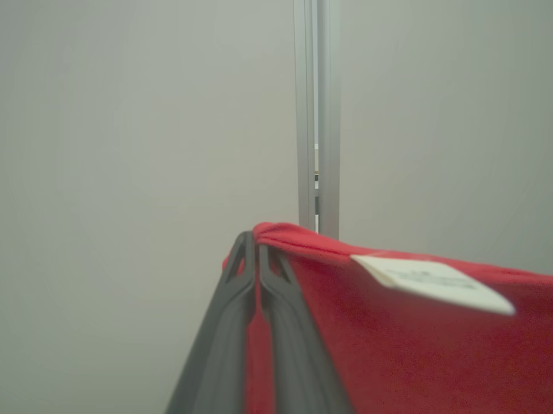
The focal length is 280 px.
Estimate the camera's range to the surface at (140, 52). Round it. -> 43 centimetres
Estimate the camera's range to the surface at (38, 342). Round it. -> 45 centimetres
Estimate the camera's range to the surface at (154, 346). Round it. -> 49 centimetres
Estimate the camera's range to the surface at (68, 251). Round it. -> 44 centimetres
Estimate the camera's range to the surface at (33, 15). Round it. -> 39 centimetres
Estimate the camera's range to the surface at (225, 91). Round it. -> 46 centimetres
